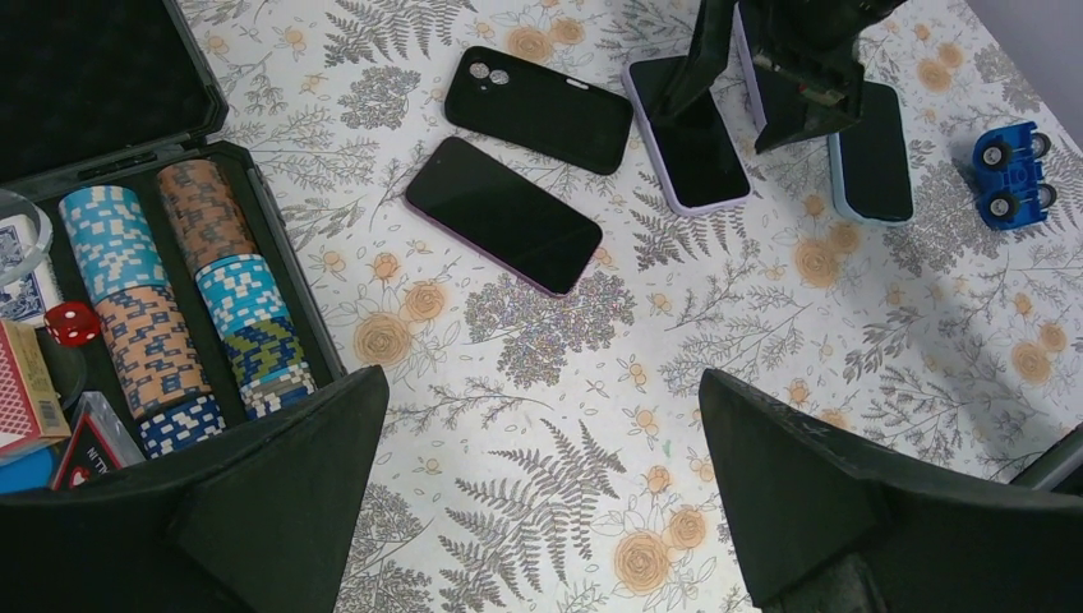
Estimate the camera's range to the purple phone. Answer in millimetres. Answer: about 421 millimeters
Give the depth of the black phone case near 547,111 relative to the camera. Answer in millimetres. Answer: about 458 millimeters
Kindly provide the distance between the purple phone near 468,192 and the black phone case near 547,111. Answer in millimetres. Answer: about 104 millimeters
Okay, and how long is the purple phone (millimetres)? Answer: about 145 millimeters
